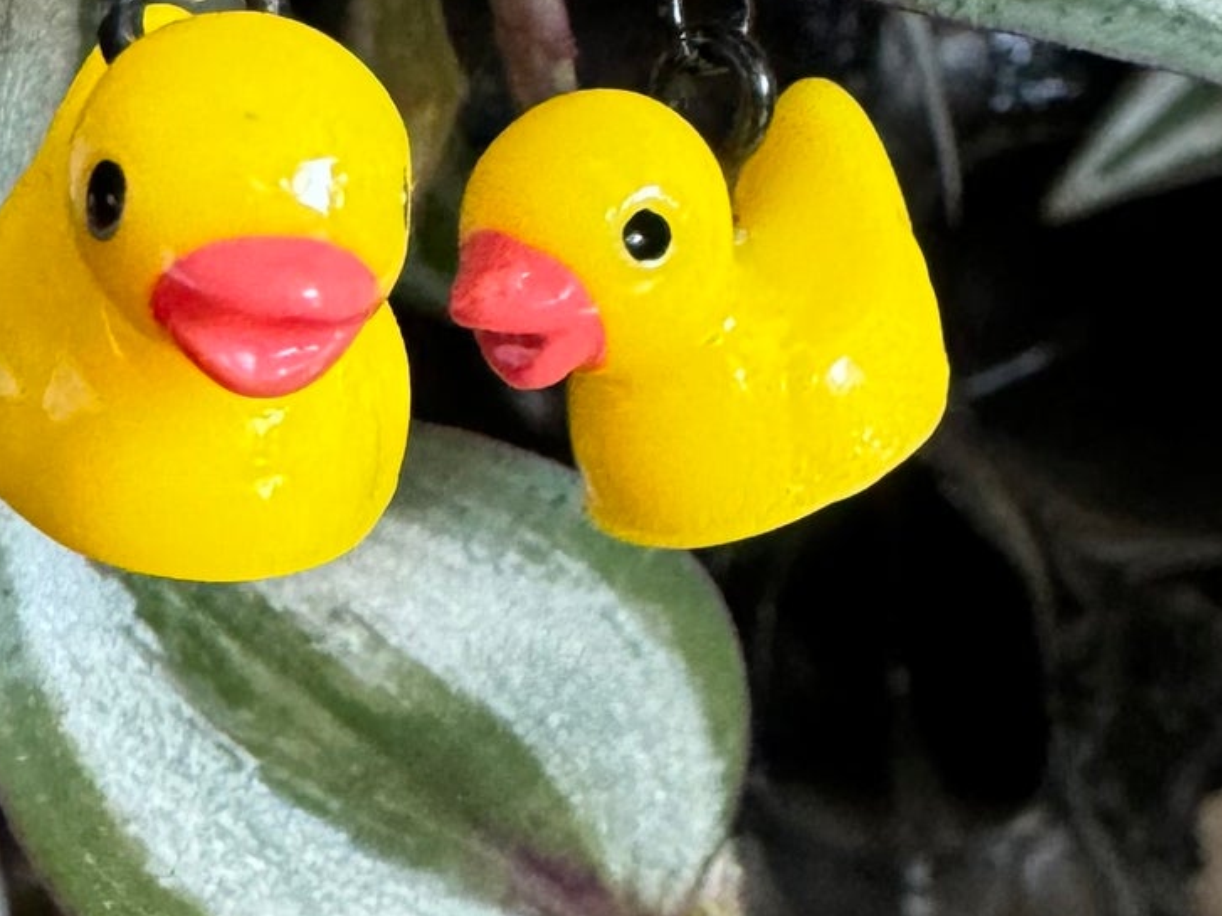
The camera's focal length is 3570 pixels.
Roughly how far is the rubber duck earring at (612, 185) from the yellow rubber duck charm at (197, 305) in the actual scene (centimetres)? Somewhere around 1.6 cm.
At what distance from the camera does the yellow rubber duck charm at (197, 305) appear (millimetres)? The yellow rubber duck charm at (197, 305) sits about 110 mm away.
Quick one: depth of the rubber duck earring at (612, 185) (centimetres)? 12.0 cm.
